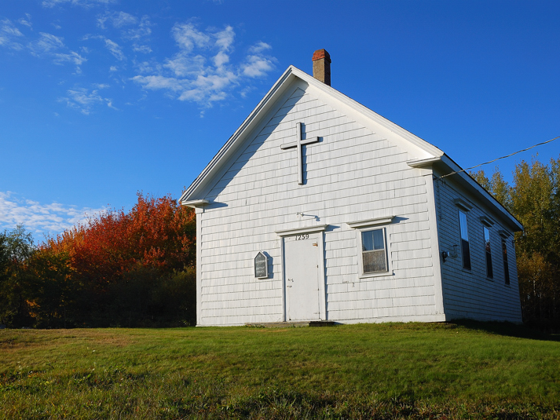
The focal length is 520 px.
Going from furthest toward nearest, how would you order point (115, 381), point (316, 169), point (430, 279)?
1. point (316, 169)
2. point (430, 279)
3. point (115, 381)

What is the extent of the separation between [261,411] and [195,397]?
3.14 ft

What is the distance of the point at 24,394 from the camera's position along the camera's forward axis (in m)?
6.81

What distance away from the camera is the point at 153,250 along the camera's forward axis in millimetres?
28698

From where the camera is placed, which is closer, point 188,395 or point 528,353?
point 188,395

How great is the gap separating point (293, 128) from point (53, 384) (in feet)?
35.7

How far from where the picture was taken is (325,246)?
1504cm

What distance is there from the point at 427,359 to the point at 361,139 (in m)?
7.98

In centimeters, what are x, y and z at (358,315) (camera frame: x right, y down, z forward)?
(212, 286, 1415)

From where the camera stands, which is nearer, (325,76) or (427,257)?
(427,257)

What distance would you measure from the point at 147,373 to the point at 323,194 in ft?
28.6

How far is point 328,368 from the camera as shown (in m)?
7.85

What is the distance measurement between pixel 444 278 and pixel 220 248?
7.06 m

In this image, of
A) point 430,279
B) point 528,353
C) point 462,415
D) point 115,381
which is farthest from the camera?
point 430,279

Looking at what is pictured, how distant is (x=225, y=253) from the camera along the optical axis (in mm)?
16733

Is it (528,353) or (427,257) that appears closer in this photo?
(528,353)

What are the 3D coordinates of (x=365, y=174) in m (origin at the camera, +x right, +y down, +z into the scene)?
(2.40, -0.99, 14.74)

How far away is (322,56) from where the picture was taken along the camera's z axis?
1759 cm

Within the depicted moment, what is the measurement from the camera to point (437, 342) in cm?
994

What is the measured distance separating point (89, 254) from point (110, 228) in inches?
118

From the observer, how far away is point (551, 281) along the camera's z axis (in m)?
30.7

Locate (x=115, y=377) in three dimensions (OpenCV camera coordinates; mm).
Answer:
(-2393, 2439, 7651)
